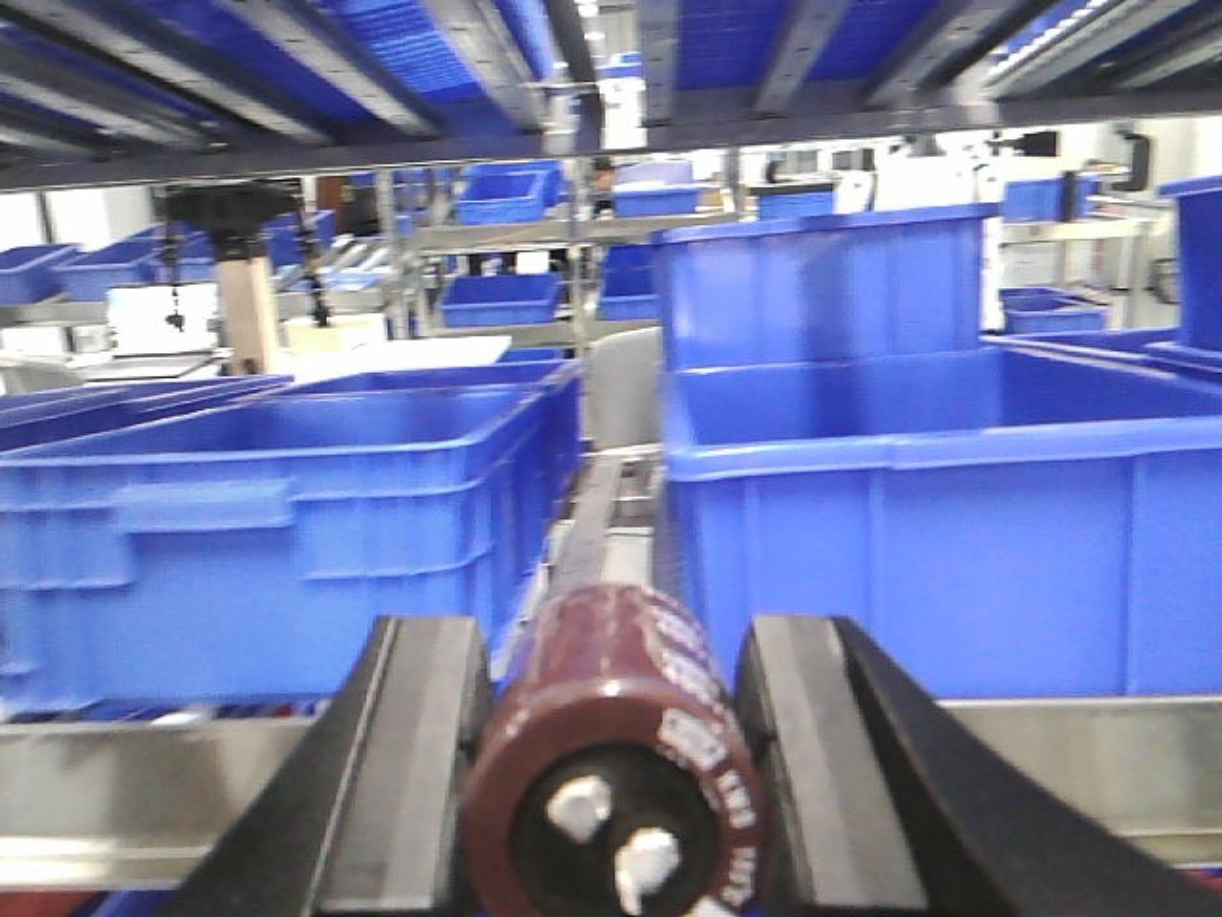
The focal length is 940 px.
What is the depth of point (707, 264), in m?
0.889
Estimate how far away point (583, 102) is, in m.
1.198
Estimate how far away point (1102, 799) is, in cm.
52.6
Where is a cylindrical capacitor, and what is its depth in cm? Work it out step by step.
Pixel: (611, 736)
Endpoints: (480, 748), (747, 748)
Size in the image = 747 - 480 = 267 px
Real size ≈ 2.7 cm
Depth = focal length · real size / size in the image = 940 · 2.7 / 267 = 9.5 cm
